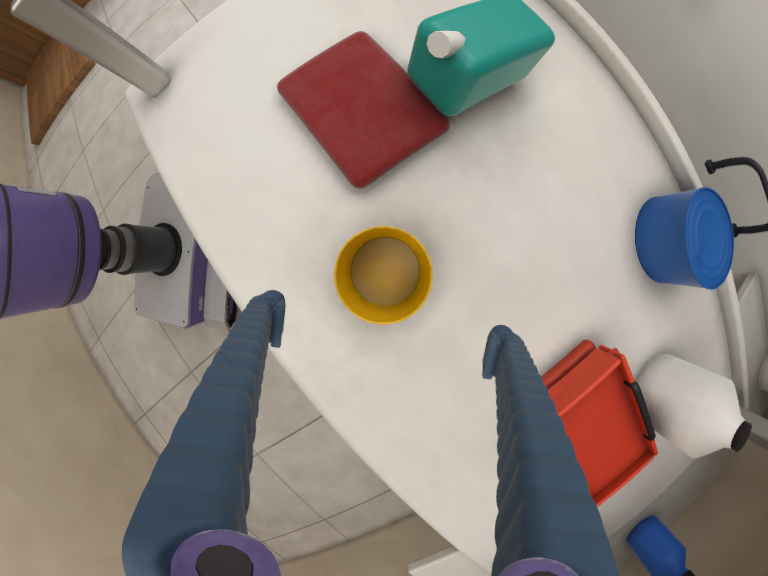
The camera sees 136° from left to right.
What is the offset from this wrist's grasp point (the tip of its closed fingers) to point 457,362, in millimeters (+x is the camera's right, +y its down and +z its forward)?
(95, 55, 107)

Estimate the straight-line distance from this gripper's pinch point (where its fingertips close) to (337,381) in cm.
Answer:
15.4

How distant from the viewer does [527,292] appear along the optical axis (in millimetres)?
396

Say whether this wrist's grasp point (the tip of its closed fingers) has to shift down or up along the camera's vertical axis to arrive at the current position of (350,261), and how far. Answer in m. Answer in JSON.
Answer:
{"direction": "up", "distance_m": 0.074}

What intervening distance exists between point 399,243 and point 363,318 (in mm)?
121

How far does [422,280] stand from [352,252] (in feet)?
0.283

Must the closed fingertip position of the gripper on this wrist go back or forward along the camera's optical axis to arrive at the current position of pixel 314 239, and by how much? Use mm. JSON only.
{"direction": "forward", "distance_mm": 97}

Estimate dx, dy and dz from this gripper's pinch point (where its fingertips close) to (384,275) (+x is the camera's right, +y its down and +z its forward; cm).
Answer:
(-0.1, -5.7, 9.5)

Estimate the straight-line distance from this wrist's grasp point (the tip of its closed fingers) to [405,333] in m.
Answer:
0.110

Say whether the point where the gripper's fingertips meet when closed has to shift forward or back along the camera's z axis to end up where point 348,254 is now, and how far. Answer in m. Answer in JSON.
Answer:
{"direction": "forward", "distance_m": 0.051}

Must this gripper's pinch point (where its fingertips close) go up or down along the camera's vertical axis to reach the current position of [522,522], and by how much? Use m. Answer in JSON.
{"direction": "down", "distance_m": 0.016}

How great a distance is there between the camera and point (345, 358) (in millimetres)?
411

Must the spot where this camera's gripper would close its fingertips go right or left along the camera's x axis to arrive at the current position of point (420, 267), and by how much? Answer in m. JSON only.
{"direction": "right", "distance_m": 0.043}

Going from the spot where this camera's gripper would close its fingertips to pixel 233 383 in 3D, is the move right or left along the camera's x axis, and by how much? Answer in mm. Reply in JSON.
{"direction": "left", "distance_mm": 58}

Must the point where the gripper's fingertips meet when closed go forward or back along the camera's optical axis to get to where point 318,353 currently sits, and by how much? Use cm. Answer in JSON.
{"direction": "forward", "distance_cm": 11.1}

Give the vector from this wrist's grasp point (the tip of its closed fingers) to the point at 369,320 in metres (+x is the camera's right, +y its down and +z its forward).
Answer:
(-0.016, -0.010, 0.015)

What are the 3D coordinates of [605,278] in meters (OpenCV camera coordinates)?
(0.320, -0.014, 0.391)

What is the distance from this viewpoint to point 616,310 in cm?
39.5

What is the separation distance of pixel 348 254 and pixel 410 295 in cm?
9.6

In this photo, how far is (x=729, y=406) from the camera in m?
0.225
